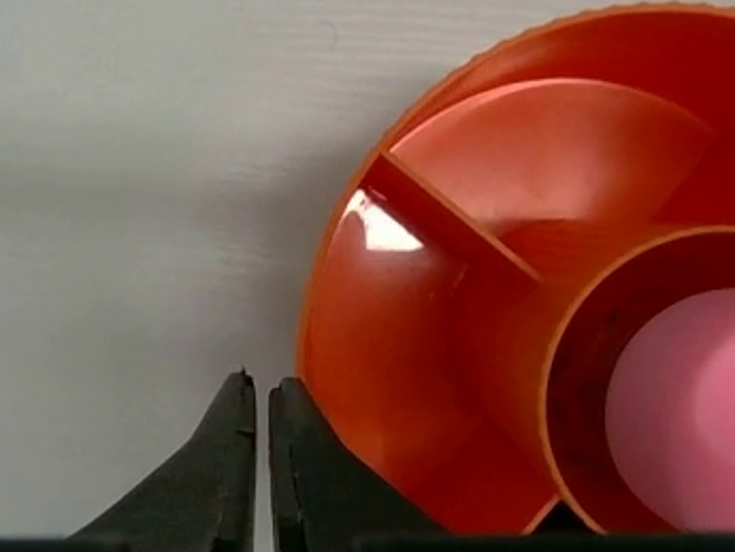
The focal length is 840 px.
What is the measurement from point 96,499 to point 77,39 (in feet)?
0.481

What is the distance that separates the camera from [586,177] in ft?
0.713

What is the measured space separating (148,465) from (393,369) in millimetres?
98

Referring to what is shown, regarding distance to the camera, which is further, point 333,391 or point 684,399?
point 333,391

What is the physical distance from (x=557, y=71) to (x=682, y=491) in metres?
0.117

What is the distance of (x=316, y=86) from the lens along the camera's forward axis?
0.856 ft

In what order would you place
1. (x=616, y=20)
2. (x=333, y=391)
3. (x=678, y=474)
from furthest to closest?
(x=333, y=391) > (x=616, y=20) > (x=678, y=474)

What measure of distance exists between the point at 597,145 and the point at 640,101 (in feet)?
0.048

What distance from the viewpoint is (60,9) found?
0.831ft

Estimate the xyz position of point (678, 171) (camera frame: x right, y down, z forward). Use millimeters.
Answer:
(77, -26, 218)

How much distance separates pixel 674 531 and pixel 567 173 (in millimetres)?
105

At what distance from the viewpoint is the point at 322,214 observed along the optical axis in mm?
263

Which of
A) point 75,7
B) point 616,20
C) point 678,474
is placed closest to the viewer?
point 678,474

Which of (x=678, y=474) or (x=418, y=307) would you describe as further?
(x=418, y=307)

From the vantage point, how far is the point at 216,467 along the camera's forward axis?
0.324 ft

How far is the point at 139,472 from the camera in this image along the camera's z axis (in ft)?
0.864

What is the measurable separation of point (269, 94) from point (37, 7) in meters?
0.078

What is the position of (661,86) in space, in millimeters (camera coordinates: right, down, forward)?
(70, -45, 207)

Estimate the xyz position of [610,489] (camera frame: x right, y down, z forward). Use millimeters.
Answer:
(41, 36, 147)

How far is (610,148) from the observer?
21.6 centimetres

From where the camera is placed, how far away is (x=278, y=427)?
11.6cm

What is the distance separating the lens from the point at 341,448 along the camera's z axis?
0.356 feet

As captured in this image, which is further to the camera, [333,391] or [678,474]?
[333,391]
